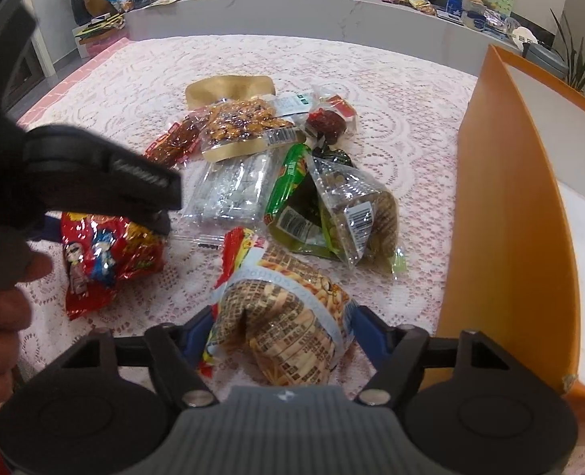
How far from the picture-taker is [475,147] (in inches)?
8.20

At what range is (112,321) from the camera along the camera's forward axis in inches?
6.99

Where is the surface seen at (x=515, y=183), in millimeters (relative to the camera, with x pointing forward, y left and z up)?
(119, -113, 28)

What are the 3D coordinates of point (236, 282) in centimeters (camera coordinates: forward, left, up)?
(13.4, 2.5, -2.0)

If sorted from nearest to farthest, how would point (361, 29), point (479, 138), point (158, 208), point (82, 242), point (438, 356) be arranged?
point (438, 356)
point (158, 208)
point (82, 242)
point (479, 138)
point (361, 29)

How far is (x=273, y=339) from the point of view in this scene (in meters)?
0.123

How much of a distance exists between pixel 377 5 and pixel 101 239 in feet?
5.213

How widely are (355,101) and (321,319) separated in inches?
11.20

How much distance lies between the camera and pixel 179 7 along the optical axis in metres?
1.309

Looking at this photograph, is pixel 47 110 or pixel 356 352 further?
pixel 47 110

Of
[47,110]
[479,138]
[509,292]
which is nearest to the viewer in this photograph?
[509,292]

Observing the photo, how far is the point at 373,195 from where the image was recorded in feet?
0.596

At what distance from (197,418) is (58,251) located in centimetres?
25.2

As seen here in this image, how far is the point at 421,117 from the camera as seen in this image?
1.015ft

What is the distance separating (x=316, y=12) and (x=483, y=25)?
35.31 inches

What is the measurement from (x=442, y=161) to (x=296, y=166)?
151 mm

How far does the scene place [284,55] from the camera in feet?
1.341

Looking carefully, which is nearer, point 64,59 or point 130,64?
point 130,64

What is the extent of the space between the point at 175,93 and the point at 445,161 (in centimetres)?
34.3

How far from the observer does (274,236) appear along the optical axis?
21.0cm

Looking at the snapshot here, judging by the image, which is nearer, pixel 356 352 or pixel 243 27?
pixel 356 352

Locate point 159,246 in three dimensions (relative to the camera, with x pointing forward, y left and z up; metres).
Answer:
(0.190, 0.090, -0.006)

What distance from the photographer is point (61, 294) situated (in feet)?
0.605
